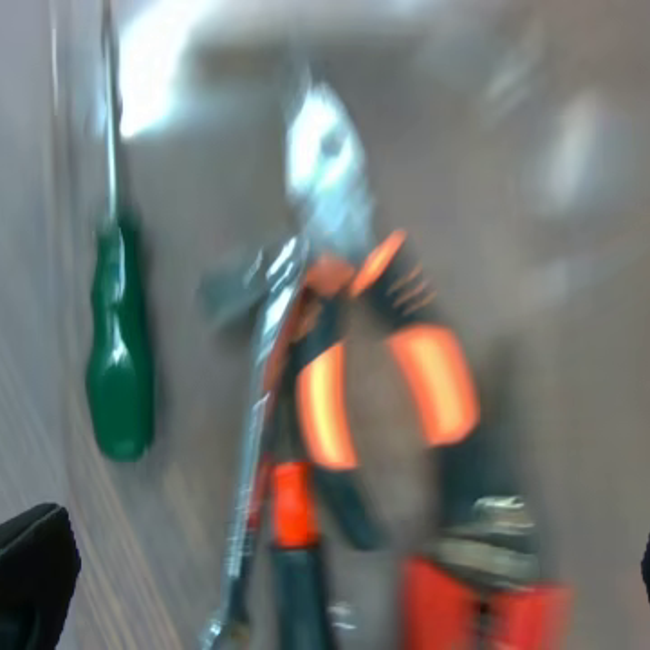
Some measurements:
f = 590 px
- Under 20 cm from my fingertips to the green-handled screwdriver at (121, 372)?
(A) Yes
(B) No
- A
